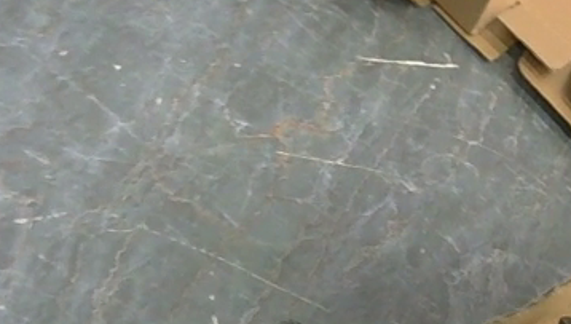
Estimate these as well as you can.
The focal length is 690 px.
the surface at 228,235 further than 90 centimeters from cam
no
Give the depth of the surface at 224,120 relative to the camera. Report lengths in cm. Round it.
40
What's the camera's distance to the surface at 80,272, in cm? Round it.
34
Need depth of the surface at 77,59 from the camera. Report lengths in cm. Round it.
39
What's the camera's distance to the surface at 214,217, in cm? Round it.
37
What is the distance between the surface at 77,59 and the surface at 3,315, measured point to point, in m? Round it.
0.14
